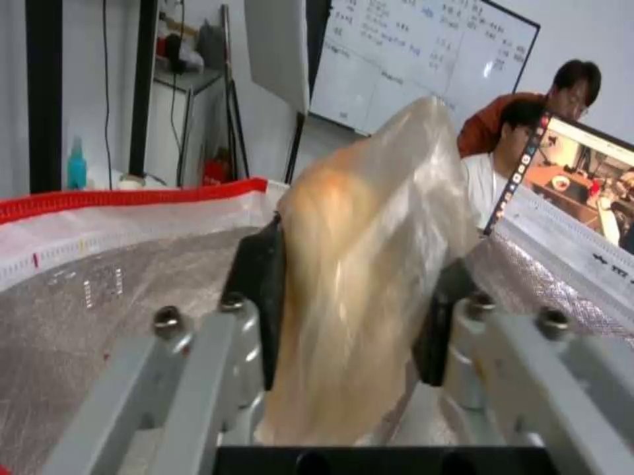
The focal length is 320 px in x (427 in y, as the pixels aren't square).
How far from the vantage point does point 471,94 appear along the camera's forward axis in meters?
2.651

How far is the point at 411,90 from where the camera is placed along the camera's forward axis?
2595 mm

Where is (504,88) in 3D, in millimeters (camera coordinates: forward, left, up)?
(2644, -1547, 917)

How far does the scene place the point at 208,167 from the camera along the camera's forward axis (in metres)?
2.525

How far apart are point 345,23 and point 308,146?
2.592 feet

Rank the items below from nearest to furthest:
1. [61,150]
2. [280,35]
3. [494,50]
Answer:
[61,150] → [280,35] → [494,50]

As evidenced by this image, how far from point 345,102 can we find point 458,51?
94.0 centimetres

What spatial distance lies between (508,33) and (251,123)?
212.6cm

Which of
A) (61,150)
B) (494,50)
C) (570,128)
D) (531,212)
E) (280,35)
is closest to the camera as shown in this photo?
(531,212)

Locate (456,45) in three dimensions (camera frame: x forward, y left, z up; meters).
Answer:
(2.509, -1.093, 1.127)

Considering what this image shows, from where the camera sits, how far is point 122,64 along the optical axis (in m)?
1.053

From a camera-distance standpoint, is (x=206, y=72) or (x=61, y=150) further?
(x=206, y=72)

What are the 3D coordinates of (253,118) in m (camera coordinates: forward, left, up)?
(2.729, 0.546, 0.751)

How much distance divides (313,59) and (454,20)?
1.551 meters

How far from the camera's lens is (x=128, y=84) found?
1.135m

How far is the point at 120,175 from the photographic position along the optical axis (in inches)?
45.11

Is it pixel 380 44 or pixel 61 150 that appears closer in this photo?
pixel 61 150

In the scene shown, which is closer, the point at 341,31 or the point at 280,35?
the point at 280,35

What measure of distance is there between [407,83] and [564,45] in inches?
50.71

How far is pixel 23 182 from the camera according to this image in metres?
0.759

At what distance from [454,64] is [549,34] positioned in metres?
0.777

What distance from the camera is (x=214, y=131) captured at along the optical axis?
2.614 meters

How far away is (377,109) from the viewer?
8.576 feet
